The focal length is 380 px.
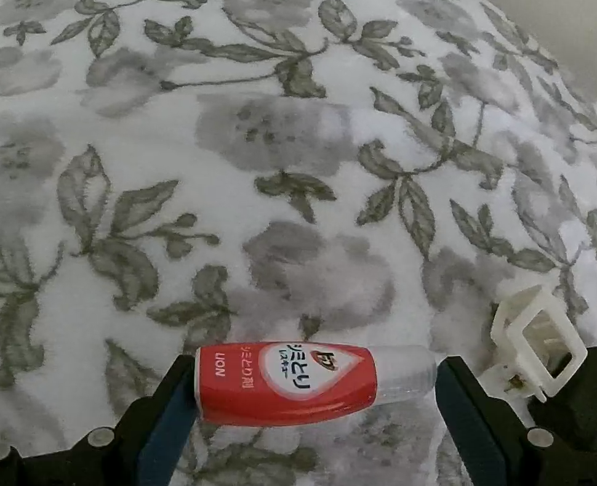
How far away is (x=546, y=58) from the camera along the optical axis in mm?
276

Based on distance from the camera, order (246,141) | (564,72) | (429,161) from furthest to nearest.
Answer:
(564,72)
(429,161)
(246,141)

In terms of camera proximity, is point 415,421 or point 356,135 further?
point 356,135

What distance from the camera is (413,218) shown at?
18.1cm

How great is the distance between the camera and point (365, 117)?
0.18m

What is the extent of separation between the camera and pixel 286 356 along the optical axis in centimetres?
10.8

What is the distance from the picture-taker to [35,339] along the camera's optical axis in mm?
125

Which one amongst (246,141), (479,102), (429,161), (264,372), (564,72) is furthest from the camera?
(564,72)

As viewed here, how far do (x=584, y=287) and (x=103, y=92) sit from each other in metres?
0.31

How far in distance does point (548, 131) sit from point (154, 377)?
303 millimetres

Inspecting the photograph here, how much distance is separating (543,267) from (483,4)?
259 mm

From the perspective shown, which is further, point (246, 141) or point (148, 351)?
point (246, 141)

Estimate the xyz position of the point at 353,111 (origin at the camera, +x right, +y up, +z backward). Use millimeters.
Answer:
(27, 67, -183)

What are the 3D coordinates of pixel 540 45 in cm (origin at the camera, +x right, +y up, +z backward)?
(23.5, 20.1, -28.2)

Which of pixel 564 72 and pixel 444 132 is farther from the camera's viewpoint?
pixel 564 72

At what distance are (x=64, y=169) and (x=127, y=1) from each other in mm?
127

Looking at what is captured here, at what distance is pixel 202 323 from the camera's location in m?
0.14

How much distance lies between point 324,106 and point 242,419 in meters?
0.14

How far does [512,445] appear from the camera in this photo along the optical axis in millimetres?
71

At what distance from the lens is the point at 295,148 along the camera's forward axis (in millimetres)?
176

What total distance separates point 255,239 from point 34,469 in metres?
0.12

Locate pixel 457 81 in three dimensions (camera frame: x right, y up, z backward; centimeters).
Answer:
(10.6, 11.2, -22.4)

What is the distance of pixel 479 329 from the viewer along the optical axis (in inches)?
6.77
